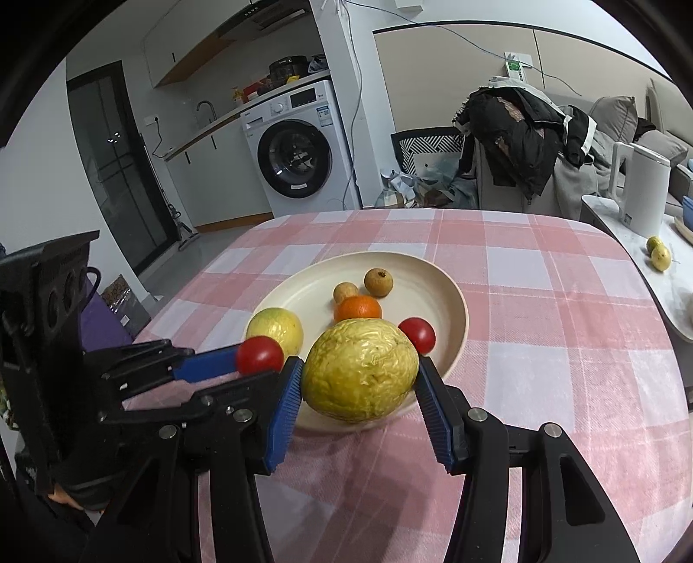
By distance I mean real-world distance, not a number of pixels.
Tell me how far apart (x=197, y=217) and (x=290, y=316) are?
2.868 meters

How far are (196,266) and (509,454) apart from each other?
7.406 ft

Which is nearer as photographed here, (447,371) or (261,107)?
(447,371)

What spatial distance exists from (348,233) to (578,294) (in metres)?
0.334

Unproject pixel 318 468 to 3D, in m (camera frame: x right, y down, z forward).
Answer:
(-0.028, 0.117, 0.156)

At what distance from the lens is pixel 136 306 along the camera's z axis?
1.244 meters

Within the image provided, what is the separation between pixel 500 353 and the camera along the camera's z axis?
193 mm

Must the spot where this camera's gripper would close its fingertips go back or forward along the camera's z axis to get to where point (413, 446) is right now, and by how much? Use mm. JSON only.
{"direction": "forward", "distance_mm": 26}

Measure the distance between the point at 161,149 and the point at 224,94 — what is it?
34.05 inches

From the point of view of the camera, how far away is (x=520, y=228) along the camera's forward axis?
0.326 metres

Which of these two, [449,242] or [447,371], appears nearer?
[447,371]

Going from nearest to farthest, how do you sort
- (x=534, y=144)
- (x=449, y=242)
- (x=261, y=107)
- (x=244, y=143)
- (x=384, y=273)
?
(x=384, y=273), (x=449, y=242), (x=534, y=144), (x=261, y=107), (x=244, y=143)

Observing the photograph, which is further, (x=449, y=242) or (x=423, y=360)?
(x=449, y=242)

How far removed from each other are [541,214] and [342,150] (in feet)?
3.583

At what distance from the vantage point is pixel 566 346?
0.175 metres

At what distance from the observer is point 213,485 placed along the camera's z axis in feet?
0.151

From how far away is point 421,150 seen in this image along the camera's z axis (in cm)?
194.4

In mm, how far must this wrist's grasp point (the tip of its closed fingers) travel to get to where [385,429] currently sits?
71

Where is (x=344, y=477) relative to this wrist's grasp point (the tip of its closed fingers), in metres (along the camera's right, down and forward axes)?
(-0.011, 0.082, 0.019)

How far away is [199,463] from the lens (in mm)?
61

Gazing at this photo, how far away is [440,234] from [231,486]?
1.196 feet

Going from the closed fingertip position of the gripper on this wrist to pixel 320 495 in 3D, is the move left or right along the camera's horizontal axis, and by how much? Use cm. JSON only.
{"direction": "left", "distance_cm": 2.7}

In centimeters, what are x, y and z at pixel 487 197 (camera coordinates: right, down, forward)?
(65.7, -52.0, 117.3)

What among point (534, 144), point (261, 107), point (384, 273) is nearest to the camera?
point (384, 273)

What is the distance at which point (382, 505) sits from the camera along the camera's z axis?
0.421ft

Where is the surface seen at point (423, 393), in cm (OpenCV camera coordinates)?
(2.6, 3.9, 10.2)

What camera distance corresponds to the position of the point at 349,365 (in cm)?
10.2
